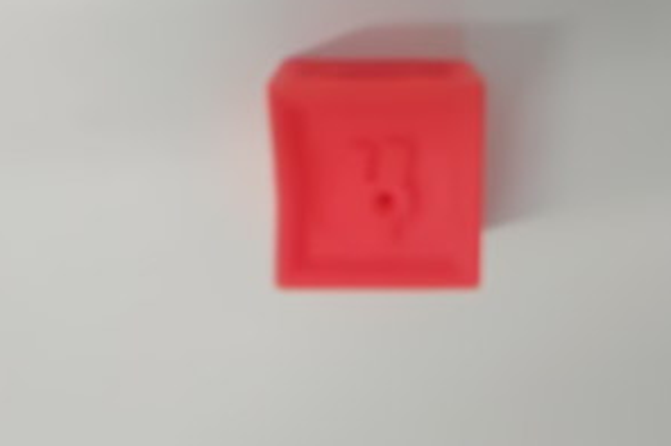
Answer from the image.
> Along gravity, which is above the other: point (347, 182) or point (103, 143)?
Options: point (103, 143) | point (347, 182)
point (347, 182)
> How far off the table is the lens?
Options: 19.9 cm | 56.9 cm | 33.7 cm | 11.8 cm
33.7 cm
